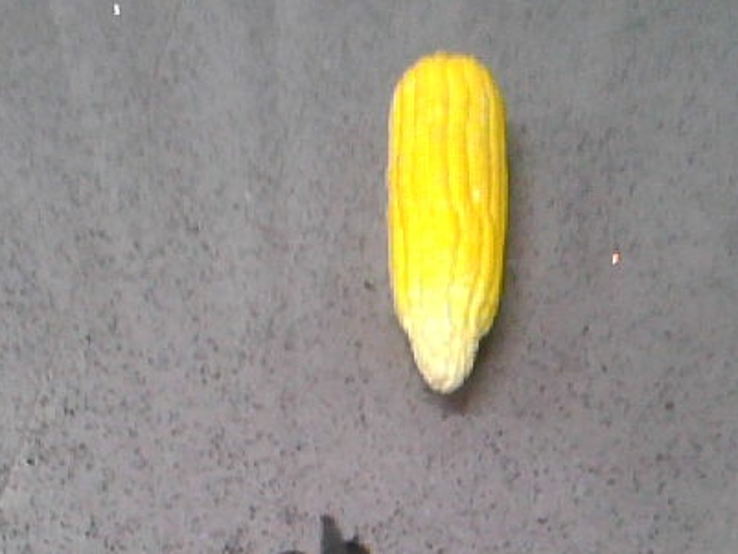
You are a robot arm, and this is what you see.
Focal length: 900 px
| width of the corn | 4.6 centimeters |
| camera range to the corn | 38.0 centimeters |
